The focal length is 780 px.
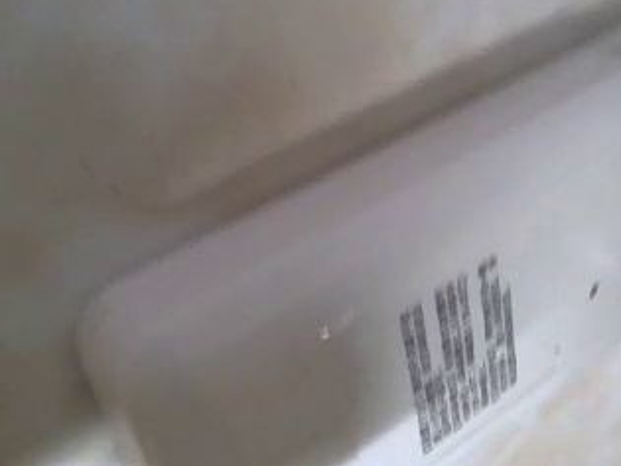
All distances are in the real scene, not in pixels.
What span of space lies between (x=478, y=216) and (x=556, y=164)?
1.7 cm

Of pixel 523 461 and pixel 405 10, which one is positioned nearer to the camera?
pixel 405 10

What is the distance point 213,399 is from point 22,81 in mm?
41

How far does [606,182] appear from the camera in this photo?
12.3cm

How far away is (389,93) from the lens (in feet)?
0.374

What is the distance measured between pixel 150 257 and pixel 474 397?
0.175 ft

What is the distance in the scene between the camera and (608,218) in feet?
0.414

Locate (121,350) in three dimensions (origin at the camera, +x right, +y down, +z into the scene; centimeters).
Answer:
(-2.1, 1.3, 8.6)

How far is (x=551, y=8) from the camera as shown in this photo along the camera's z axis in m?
0.131

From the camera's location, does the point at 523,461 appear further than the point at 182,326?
Yes

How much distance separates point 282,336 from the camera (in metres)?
0.092

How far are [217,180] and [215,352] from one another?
24 millimetres

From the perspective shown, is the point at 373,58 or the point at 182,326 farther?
the point at 373,58

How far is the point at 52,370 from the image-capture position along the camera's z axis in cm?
9.3

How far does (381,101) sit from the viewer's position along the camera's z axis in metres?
0.114

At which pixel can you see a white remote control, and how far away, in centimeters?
[403,340], 10.4 centimeters

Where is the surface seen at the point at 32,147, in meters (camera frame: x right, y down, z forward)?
(-0.031, -0.009, 0.085)

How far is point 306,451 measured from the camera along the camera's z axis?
0.324 feet
